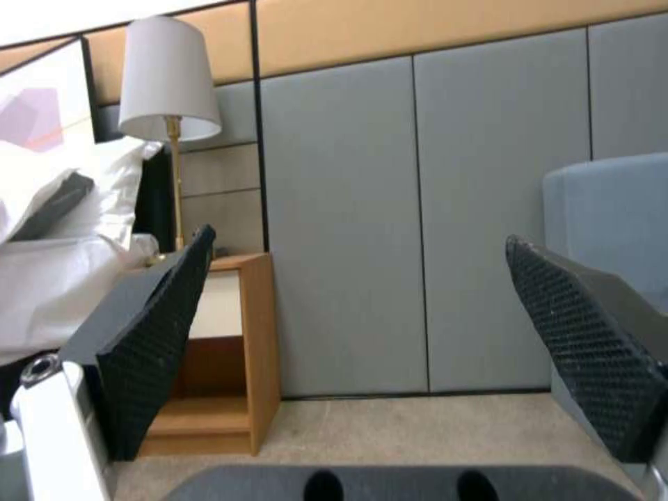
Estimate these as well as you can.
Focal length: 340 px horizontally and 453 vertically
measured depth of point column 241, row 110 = 124 cm
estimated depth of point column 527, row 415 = 94 cm
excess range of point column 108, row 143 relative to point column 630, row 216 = 27 cm
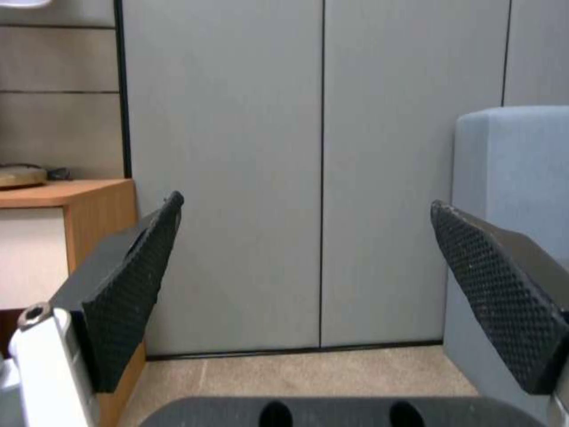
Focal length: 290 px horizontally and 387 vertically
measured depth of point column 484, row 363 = 70 cm
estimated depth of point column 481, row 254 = 9 cm
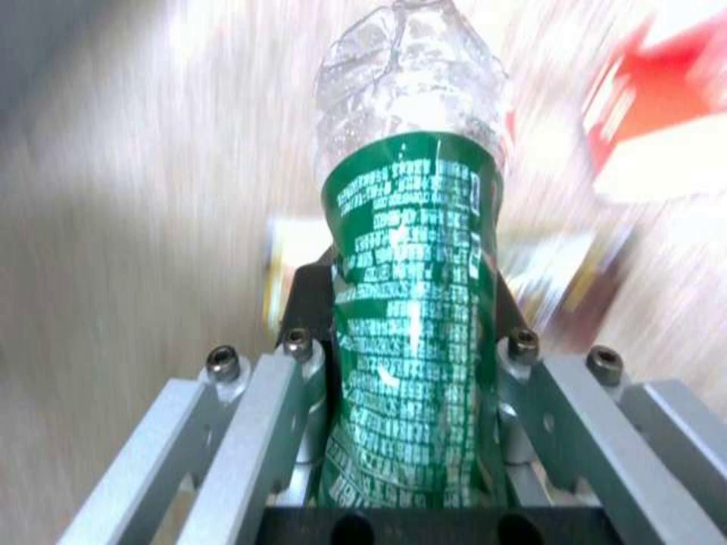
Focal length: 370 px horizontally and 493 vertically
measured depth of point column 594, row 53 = 21 cm
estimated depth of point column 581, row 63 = 21 cm
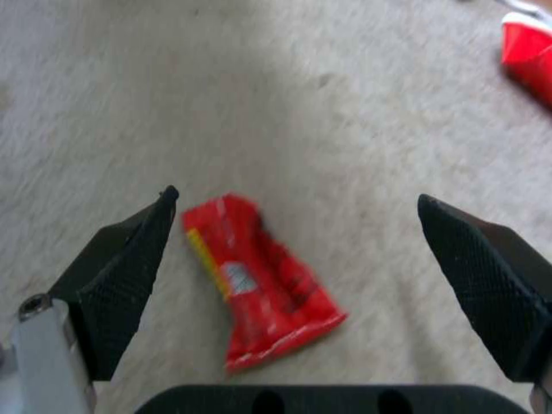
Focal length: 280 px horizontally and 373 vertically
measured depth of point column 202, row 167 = 17 cm
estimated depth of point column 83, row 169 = 16 cm
